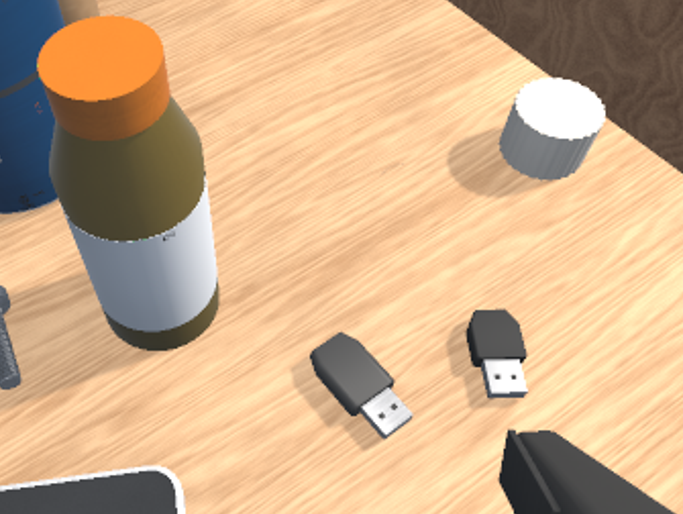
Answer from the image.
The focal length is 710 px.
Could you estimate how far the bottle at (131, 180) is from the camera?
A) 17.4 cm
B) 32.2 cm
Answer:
A) 17.4 cm
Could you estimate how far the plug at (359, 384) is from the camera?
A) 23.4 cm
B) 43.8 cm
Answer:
A) 23.4 cm
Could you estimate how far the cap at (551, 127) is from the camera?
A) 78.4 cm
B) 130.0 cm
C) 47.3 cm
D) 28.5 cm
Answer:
D) 28.5 cm
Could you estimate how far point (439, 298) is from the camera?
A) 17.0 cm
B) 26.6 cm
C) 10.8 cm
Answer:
B) 26.6 cm
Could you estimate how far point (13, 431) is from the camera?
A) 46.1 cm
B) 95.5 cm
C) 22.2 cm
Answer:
C) 22.2 cm
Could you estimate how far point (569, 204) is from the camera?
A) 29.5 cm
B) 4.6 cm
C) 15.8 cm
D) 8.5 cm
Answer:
A) 29.5 cm
